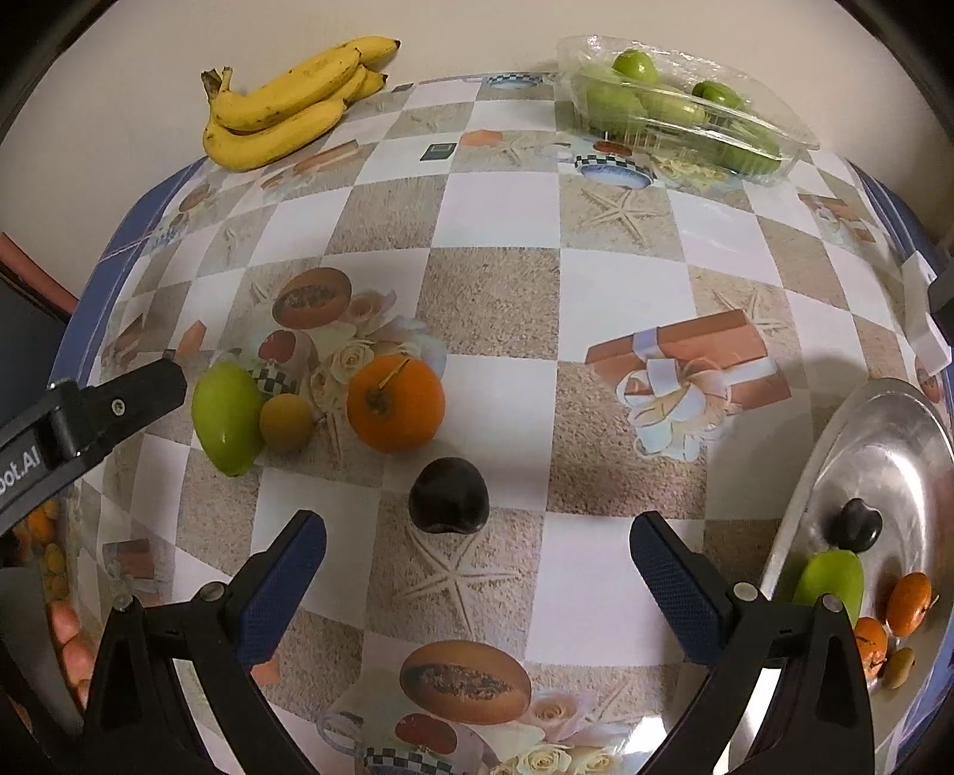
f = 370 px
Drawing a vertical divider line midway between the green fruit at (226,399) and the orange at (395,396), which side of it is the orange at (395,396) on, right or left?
right

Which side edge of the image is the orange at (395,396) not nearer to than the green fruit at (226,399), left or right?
left

